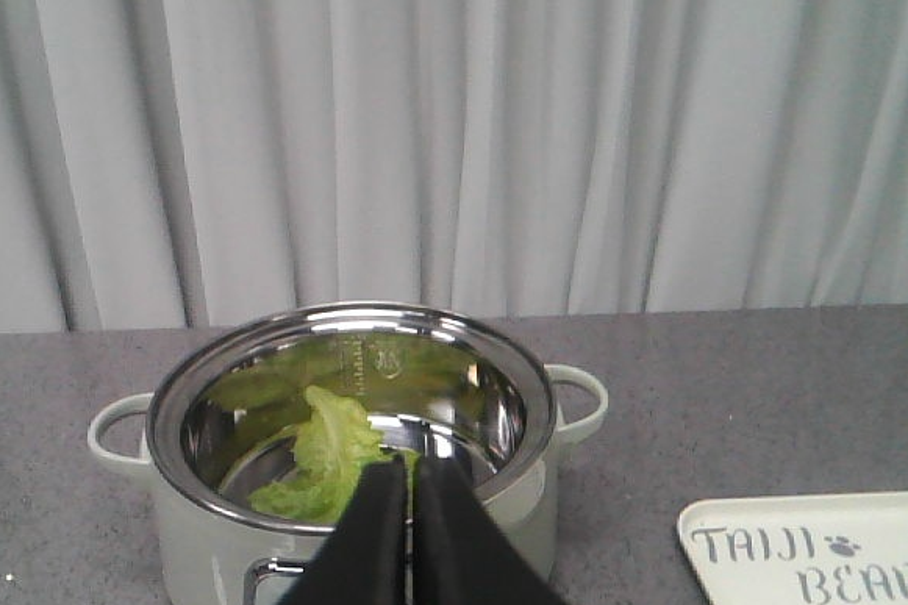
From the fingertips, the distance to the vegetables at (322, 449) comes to 391 mm.
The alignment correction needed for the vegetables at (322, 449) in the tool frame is 46 mm left and 195 mm down.
